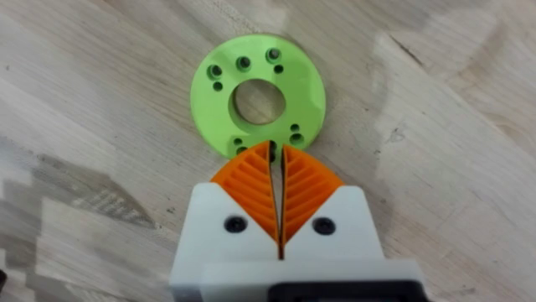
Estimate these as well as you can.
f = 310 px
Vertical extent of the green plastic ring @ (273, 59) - 19 mm
